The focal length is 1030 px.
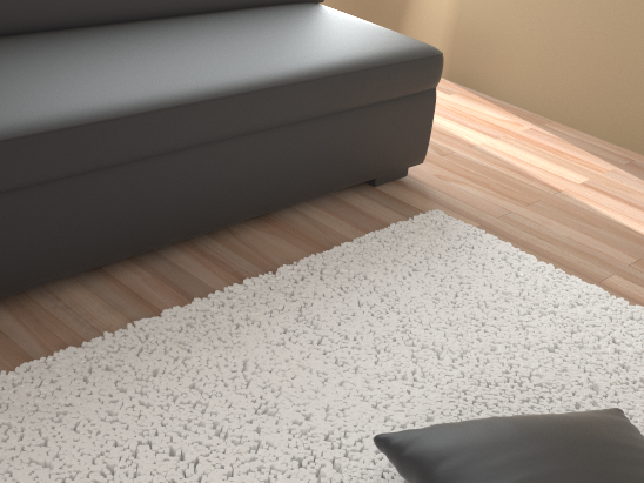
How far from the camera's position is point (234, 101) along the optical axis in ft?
8.64

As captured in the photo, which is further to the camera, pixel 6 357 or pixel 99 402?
pixel 6 357

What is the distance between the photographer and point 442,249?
116 inches

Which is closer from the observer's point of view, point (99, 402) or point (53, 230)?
point (99, 402)

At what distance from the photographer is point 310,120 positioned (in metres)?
2.94

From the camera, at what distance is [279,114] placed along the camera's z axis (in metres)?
2.78

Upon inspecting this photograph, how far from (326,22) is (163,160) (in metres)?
0.96

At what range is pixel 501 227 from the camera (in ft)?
10.6

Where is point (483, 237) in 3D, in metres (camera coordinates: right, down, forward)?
(0.47, -0.01, 3.06)

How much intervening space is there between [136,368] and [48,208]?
421mm

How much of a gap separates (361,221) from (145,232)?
747 mm

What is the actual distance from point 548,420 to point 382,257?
0.94m

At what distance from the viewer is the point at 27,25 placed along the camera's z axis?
9.05 ft

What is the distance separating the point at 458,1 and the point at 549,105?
0.61m

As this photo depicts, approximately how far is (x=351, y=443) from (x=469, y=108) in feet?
7.65

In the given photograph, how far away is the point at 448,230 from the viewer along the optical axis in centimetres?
306

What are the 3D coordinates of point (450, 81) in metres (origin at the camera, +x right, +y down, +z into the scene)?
(0.57, -0.70, 4.52)

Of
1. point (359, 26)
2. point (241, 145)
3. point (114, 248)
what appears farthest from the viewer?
point (359, 26)

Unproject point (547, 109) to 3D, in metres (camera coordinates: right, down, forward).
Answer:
(0.93, -0.54, 4.22)

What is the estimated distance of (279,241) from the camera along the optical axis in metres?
2.94

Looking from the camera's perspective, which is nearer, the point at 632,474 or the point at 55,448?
the point at 632,474

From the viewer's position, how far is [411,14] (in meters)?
4.57

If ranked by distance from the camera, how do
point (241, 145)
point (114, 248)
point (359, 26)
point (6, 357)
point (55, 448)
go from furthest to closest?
point (359, 26) > point (241, 145) > point (114, 248) > point (6, 357) > point (55, 448)
